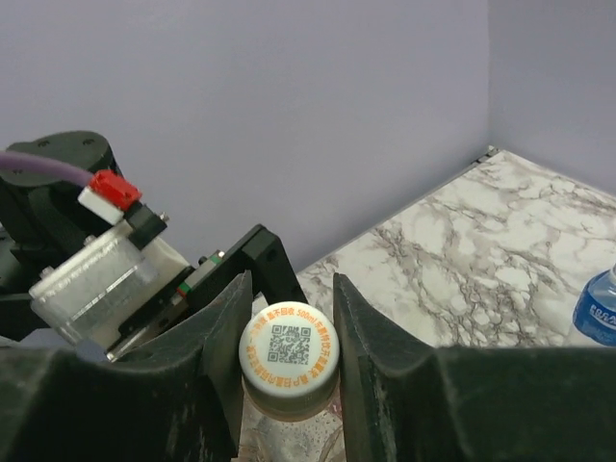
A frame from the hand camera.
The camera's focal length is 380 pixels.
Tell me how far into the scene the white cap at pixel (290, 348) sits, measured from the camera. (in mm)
About 109 mm.
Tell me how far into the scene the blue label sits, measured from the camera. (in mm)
About 415 mm.
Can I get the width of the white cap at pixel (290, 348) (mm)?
About 28 mm.
